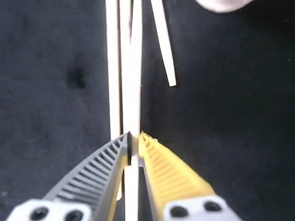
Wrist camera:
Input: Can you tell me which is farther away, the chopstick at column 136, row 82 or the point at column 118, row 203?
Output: Farther: the point at column 118, row 203
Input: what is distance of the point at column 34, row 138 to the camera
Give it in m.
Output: Roughly 0.15 metres.
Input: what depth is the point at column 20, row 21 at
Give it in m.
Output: Around 0.14 metres.
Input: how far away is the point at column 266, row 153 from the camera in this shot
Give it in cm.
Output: Maybe 13 centimetres.
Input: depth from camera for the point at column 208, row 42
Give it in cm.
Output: Roughly 12 centimetres.
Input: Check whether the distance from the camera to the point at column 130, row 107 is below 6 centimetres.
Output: no
